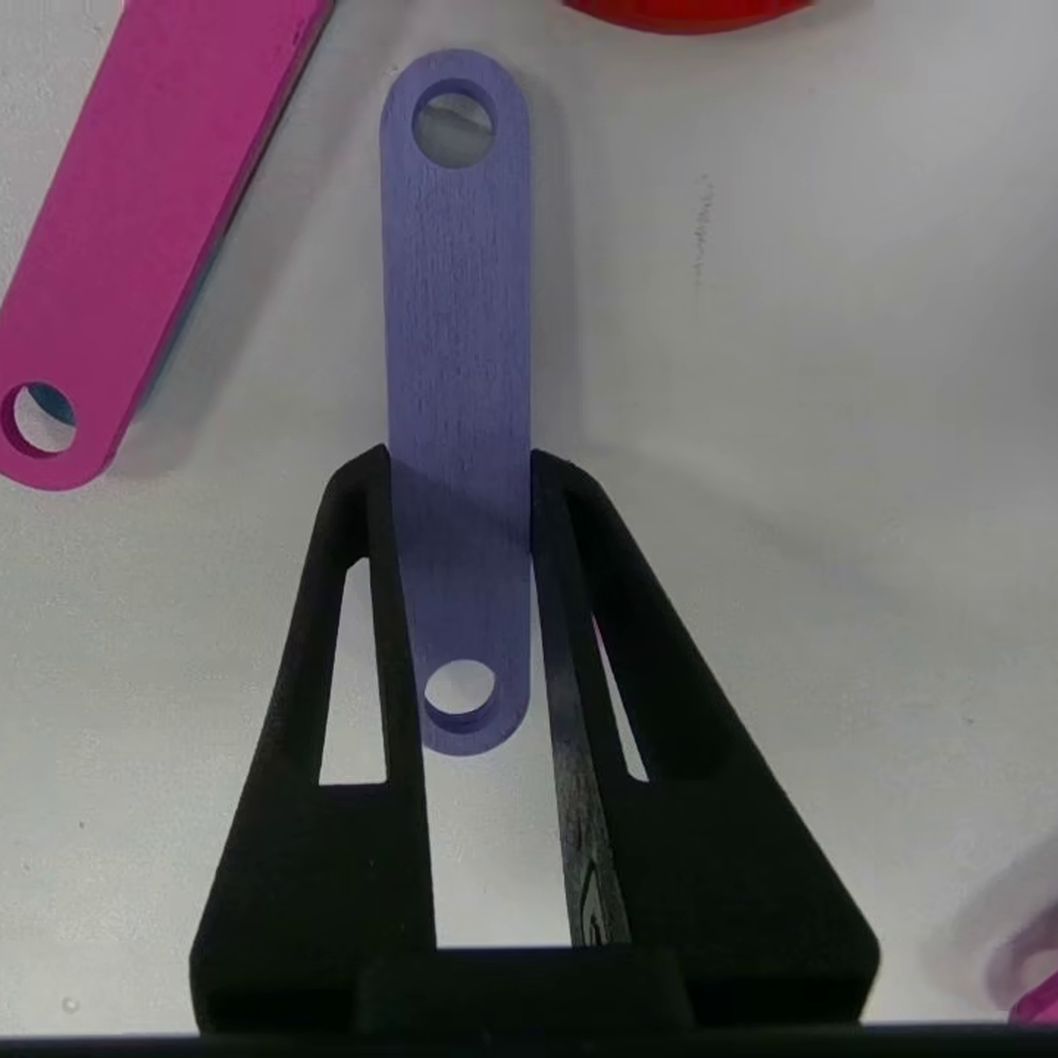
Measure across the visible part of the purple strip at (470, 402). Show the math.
True size: about 1.7 cm
Opposite edges: (387, 404), (530, 401)
Apparent size = sqrt((530 - 387)^2 + (404 - 401)^2) = 143 px
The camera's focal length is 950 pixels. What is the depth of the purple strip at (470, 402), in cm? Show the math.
Distance = focal length * true size / apparent size = 950 * 1.7 / 143 = 11.3 cm
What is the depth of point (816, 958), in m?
0.064
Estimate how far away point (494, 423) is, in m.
0.113
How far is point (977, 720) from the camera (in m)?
0.139
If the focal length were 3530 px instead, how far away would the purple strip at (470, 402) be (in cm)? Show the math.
Distance = focal length * true size / apparent size = 3530 * 1.7 / 143 = 42.0 cm
